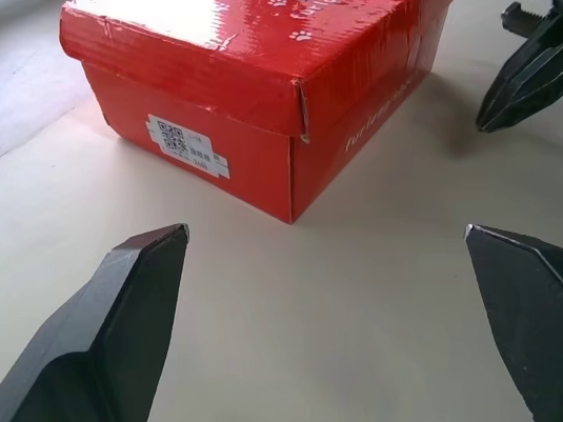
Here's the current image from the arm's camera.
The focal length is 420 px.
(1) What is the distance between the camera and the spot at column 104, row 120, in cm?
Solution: 22.5
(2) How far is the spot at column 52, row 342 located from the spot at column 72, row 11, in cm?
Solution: 16.3
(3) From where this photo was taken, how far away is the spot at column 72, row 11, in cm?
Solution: 17.5
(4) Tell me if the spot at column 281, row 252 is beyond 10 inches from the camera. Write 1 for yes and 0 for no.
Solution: 0
